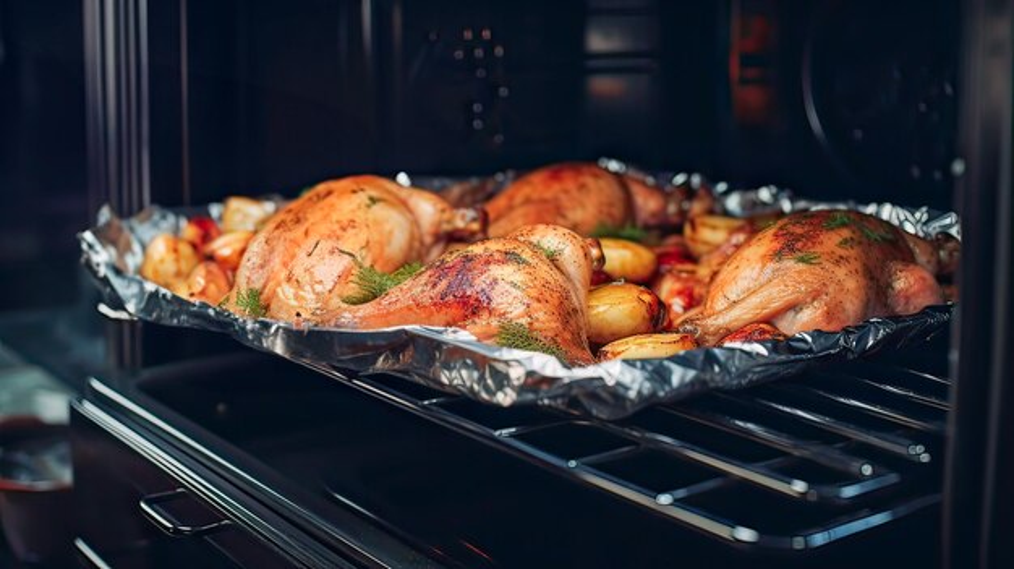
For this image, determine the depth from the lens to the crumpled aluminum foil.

0.875 m

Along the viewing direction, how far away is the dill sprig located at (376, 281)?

1.050 m

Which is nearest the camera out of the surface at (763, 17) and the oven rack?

the oven rack

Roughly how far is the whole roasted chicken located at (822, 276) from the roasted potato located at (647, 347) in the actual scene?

0.113 m

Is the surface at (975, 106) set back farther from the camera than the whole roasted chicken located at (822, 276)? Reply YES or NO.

NO

